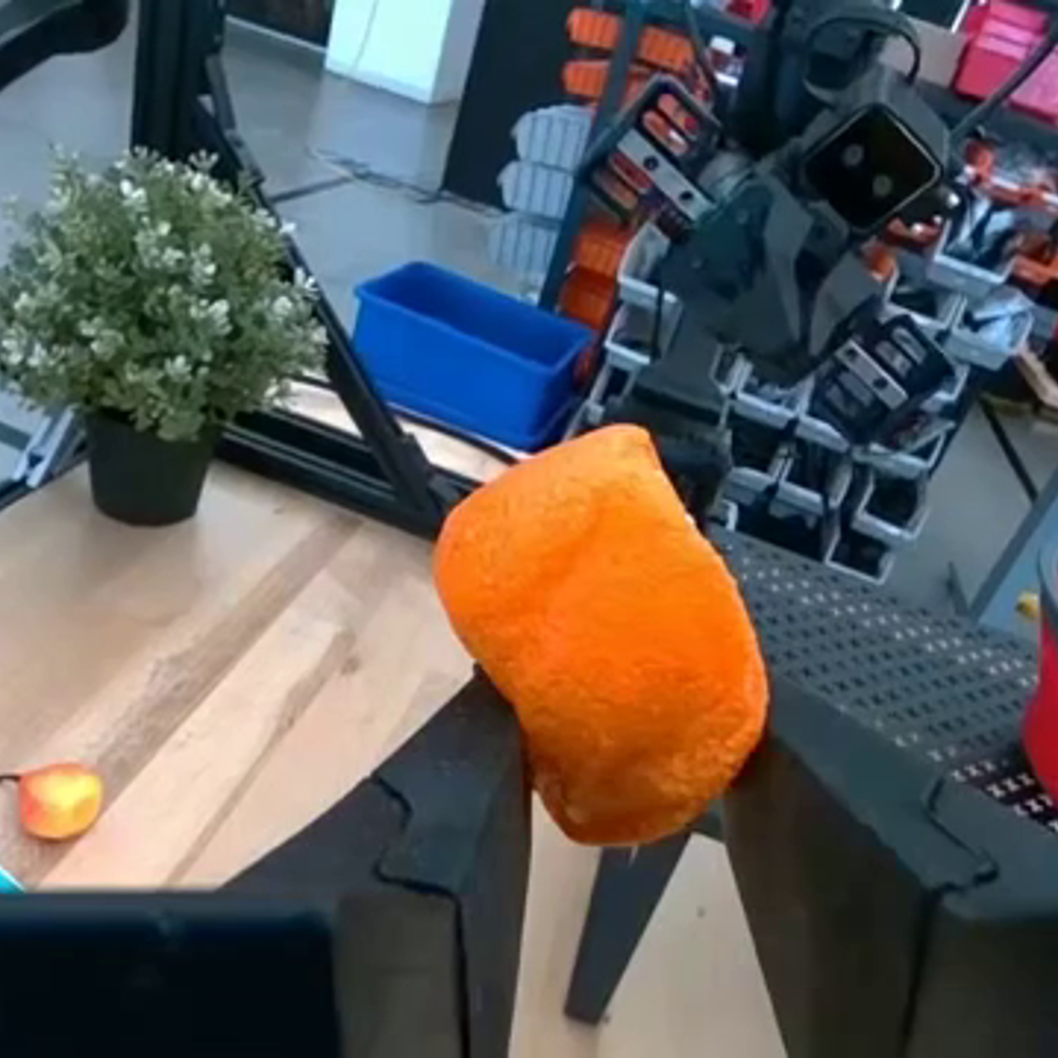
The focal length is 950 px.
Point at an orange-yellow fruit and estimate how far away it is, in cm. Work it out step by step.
Position in the image: (583, 574)
Opposite edges: (523, 466), (699, 812)
Size in the image = √((699 - 523)² + (812 - 466)²) = 388 px
True size ≈ 3.7 cm
Distance = focal length · true size / size in the image = 950 · 3.7 / 388 = 9.1 cm
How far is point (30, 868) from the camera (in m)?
0.382
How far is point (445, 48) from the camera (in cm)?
518.4
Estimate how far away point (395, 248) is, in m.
3.953
